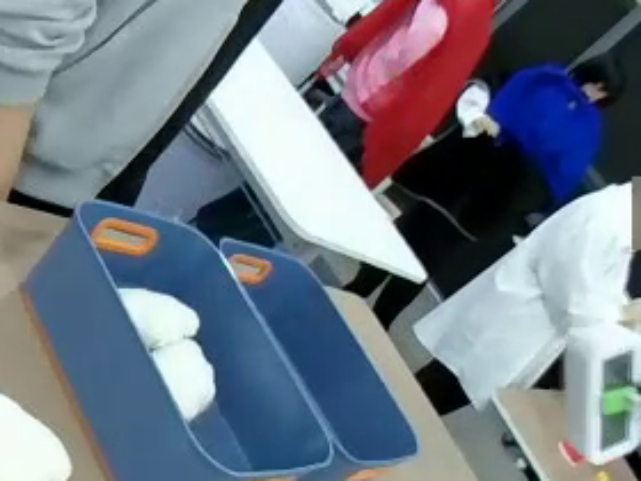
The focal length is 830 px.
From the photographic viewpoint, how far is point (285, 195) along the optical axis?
5.011 feet

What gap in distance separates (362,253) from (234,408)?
898 millimetres

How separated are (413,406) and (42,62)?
0.78m

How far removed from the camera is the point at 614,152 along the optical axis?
5140mm

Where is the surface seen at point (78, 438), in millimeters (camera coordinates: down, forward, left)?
(154, 619, 189)

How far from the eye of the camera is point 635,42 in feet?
16.77

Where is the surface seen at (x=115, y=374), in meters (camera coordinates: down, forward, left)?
(0.101, 0.615, 0.156)

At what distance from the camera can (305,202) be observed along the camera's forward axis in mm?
1591

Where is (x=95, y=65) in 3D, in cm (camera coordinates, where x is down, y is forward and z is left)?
(-17.3, 77.1, 21.2)

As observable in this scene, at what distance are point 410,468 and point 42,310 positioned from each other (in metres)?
0.59

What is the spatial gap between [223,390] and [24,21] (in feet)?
1.29

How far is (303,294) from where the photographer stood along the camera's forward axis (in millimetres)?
994

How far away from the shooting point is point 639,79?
5075mm

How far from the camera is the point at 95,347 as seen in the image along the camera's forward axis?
24.75 inches

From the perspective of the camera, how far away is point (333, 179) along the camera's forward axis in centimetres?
184.4

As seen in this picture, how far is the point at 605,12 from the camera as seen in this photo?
5.25 meters

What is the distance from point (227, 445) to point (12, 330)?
0.24 m
